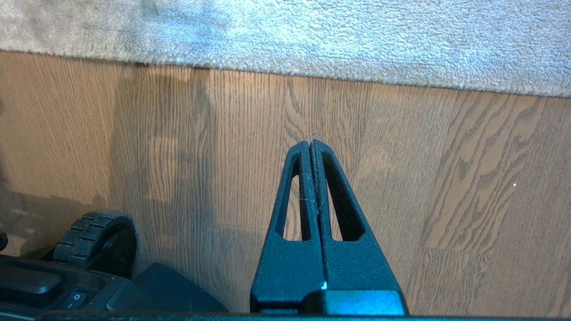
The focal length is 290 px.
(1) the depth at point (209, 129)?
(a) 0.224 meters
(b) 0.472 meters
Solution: b
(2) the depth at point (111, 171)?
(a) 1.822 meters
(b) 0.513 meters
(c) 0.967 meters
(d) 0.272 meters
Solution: b
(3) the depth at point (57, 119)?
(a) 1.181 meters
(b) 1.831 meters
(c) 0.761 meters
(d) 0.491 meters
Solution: d
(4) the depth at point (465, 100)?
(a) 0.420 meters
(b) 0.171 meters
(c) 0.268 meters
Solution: a
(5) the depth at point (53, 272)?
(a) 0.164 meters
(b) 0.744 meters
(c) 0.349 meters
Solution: c
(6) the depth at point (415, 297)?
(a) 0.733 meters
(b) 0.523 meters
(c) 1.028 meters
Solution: b
